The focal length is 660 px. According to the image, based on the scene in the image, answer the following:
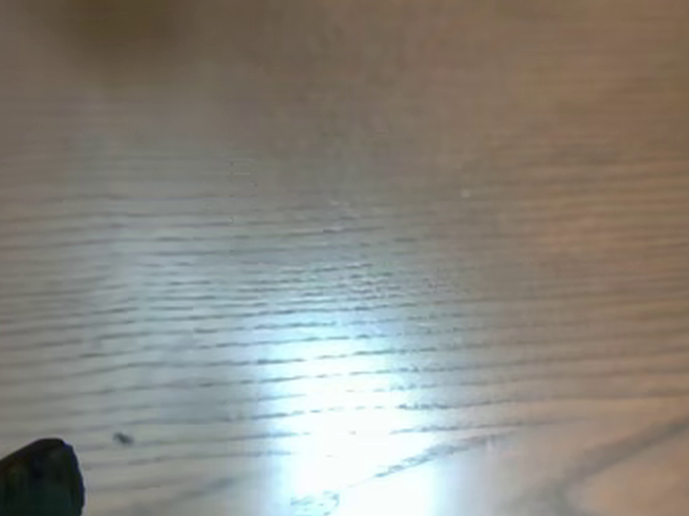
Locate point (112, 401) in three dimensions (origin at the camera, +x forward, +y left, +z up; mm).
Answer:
(233, 79, -49)

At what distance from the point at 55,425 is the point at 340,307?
10.4 cm

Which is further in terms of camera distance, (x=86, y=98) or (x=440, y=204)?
(x=440, y=204)

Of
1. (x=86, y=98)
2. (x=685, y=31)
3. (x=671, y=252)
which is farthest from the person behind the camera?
(x=671, y=252)

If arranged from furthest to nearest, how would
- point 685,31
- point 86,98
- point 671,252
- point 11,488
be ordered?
point 671,252
point 685,31
point 86,98
point 11,488

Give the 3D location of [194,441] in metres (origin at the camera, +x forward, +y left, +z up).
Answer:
(0.242, 0.053, -0.066)

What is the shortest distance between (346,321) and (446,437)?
0.214 ft

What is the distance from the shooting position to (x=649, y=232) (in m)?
0.24

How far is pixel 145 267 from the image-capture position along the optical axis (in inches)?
8.67

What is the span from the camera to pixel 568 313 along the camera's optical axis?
25.0 cm

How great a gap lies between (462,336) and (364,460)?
0.06 m

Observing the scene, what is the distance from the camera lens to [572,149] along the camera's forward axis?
0.753 ft

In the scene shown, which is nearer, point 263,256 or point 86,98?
point 86,98

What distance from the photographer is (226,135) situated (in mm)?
211

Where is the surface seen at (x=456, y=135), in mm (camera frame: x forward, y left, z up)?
(222, -38, 42)

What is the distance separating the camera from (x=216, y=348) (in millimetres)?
233

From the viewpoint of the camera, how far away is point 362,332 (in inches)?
9.41

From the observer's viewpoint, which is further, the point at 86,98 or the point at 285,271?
the point at 285,271

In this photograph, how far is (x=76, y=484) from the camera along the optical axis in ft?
0.33

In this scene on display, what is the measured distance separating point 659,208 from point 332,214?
0.410 ft

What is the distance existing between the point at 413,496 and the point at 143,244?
5.65 inches

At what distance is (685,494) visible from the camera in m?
0.29

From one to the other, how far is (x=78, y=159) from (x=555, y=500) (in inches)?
8.97
